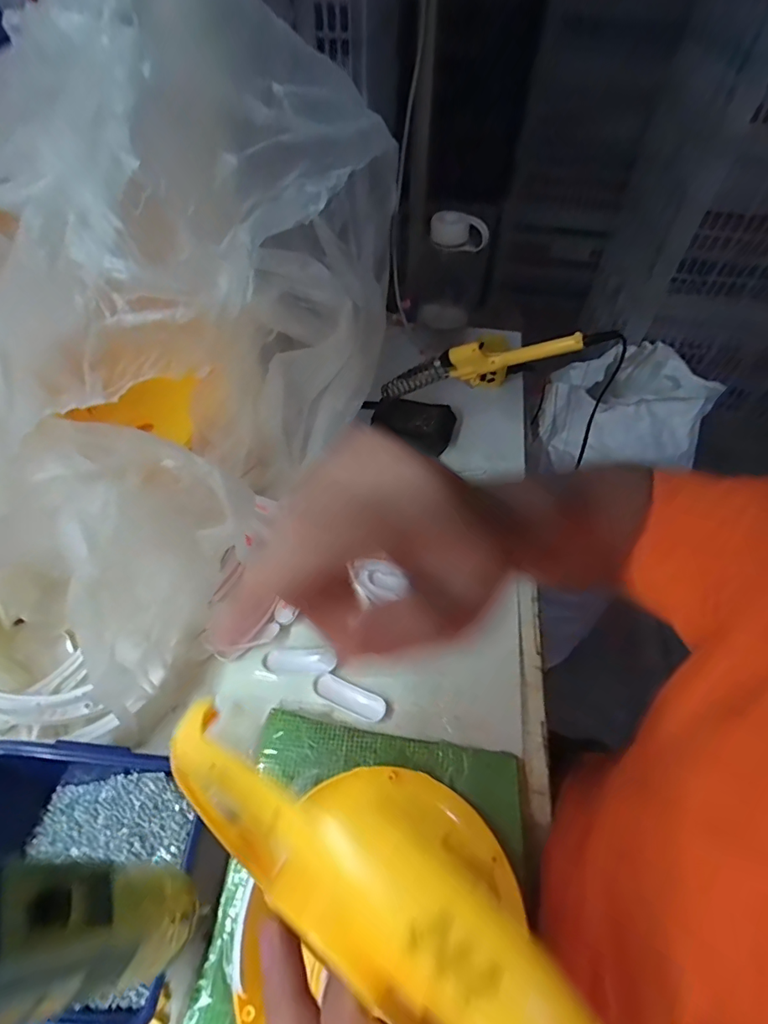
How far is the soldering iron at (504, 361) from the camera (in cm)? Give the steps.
Edges: (405, 371), (623, 340)
True size parallel to the image plane: about 25.9 cm
Size in the image = sqrt((623 - 405)^2 + (371 - 340)^2) = 220 px
Focal length: about 470 px
Depth = focal length * true size / size in the image = 470 * 25.9 / 220 = 55.3 cm
